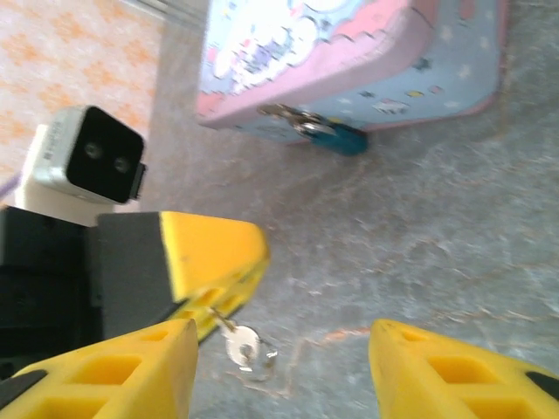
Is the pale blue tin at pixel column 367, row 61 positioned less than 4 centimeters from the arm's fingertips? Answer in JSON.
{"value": false}
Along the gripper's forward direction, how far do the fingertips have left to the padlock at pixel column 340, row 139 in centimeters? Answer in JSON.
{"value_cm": 12.6}
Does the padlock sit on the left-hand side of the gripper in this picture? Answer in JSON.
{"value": false}
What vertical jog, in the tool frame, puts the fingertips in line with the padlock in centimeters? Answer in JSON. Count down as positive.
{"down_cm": -2.1}
